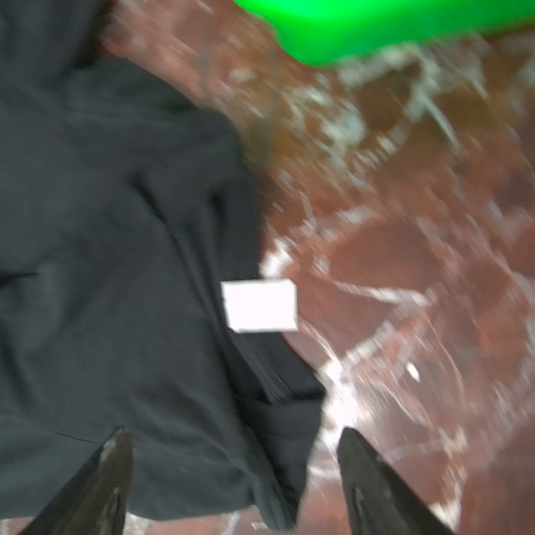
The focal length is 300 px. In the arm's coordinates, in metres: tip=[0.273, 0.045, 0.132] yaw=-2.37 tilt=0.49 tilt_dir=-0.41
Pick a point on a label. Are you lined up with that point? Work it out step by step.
Label: at (261, 306)
Going straight down, the gripper lands at: (262, 340)
Offset right in the picture ≈ 0.000 m
Offset up in the picture ≈ 0.023 m
Picture right, in the arm's axes = (cos(yaw), sin(yaw)) = (cos(-2.37), sin(-2.37)) = (-0.717, -0.697)
Picture up, in the arm's axes = (-sin(yaw), cos(yaw)) = (0.697, -0.717)
Move = offset right × picture right + offset up × picture up = 0.000 × (-0.717, -0.697) + 0.023 × (0.697, -0.717) = (0.016, -0.016) m
Target = tip + move = (0.273, 0.045) + (0.016, -0.016) = (0.289, 0.029) m
Length of the move = √(0.016² + (-0.016)²) = 0.023 m
Lined up (within 0.02 m)? 0.023 ≥ 0.02, so no
